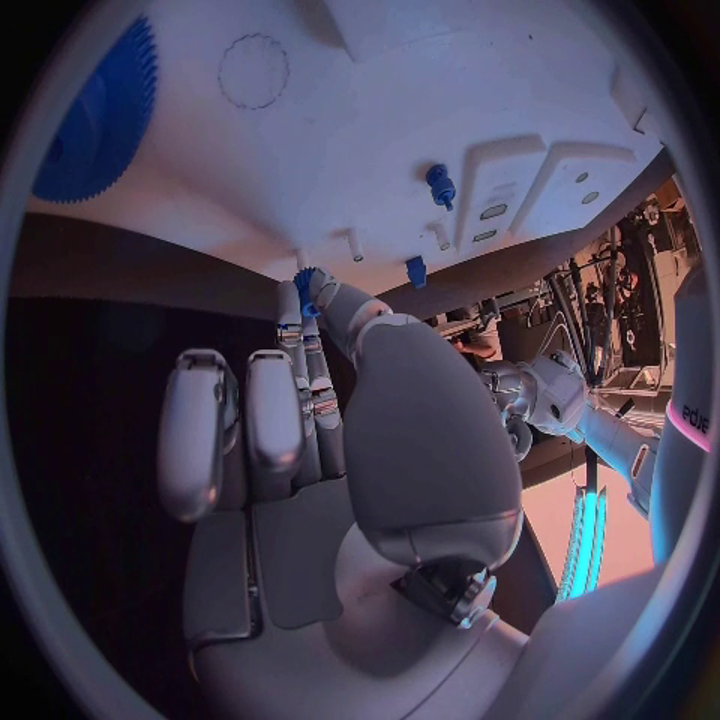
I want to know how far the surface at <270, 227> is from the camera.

4.1 inches.

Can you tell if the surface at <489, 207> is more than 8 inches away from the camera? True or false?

False.

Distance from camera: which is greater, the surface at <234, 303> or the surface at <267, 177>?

The surface at <234, 303>.

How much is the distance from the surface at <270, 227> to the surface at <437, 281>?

10.4 inches.

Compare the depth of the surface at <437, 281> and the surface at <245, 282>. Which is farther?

The surface at <437, 281>.

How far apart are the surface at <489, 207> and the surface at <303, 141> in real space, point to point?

5.4 inches.

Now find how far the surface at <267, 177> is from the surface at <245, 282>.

4.0 inches.

